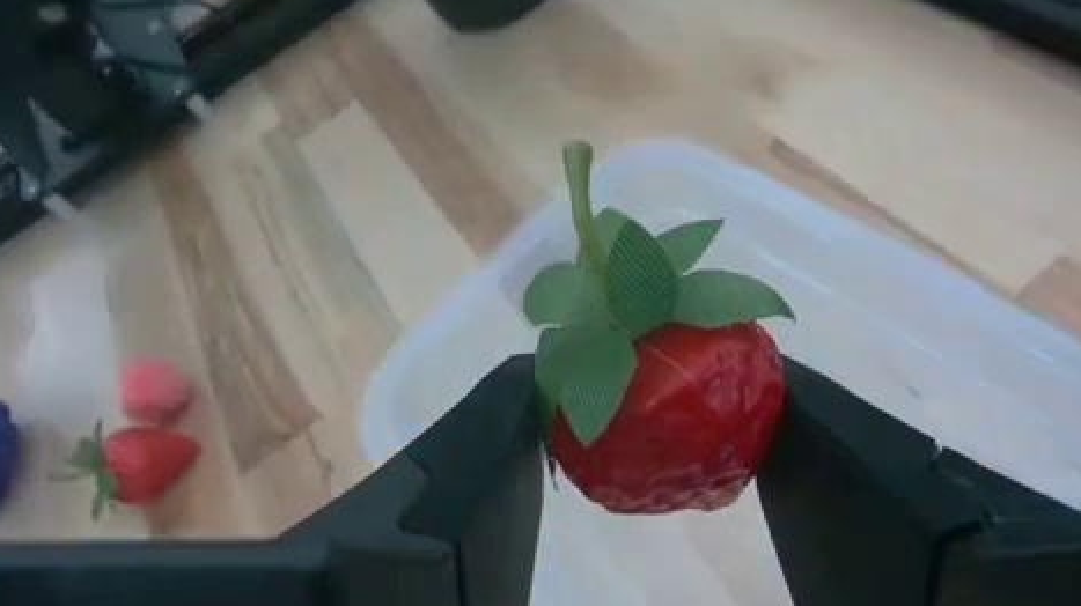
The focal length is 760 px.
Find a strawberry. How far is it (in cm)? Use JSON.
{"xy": [660, 389], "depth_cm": 8.6}
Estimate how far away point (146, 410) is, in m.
0.325
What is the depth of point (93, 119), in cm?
47.6
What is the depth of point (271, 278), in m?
0.375
